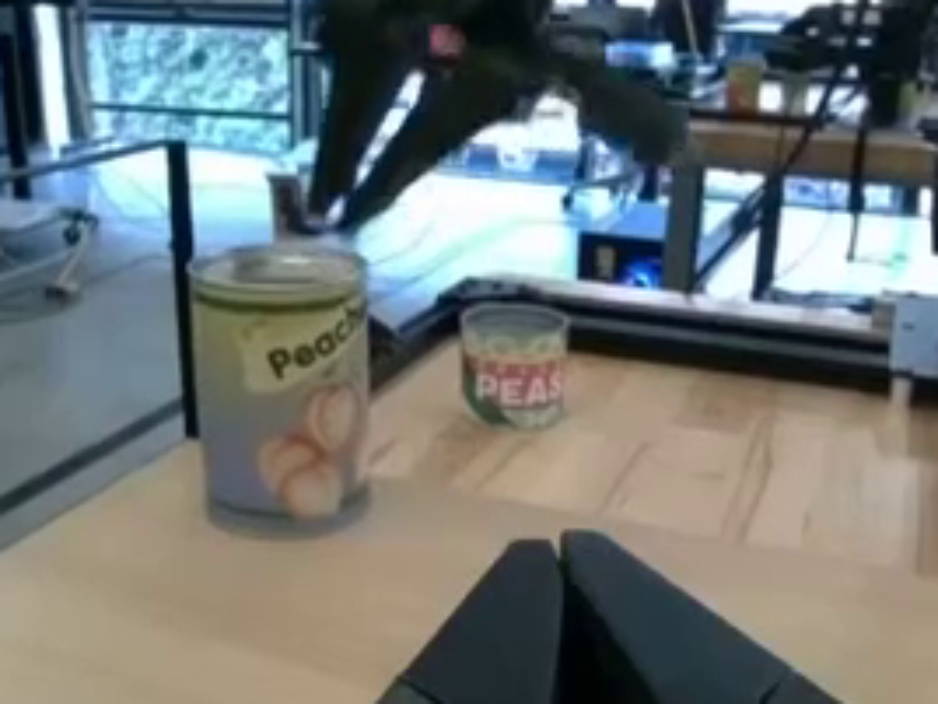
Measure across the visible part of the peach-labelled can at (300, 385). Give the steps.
Physical span ≈ 6.4 cm
Endpoints: (194, 385), (369, 385)
Span in pixels = 369 − 194 = 175 px
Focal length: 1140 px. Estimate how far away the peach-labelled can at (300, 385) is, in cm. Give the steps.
Distance = focal length × physical span ÷ span in pixels = 1140 × 6.4 ÷ 175 = 41.7 cm
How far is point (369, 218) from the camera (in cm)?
39.8
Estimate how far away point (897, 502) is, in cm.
56.5
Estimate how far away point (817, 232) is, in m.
3.30
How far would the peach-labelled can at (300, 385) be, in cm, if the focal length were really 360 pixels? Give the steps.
Distance = focal length × physical span ÷ span in pixels = 360 × 6.4 ÷ 175 = 13.2 cm
